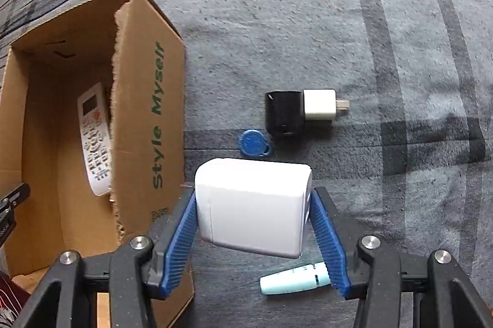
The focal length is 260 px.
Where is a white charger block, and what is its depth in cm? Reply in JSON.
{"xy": [252, 205], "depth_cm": 10.2}
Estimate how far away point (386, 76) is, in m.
0.24
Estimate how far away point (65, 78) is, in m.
0.30
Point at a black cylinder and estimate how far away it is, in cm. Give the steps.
Position in the image: (284, 106)
Opposite edges: (284, 91), (285, 137)
Span in the image = √((285 − 284)² + (137 − 91)²) = 46 px
Actual span ≈ 4.2 cm
Distance from the camera = focal length × actual span / span in the image = 260 × 4.2 / 46 = 23.7 cm
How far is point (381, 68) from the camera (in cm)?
24.4
